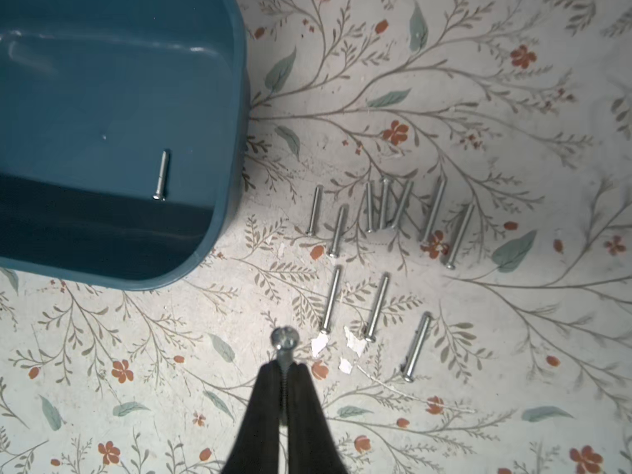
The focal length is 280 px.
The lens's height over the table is 20.3 centimeters.
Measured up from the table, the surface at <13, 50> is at 0.0 centimeters.
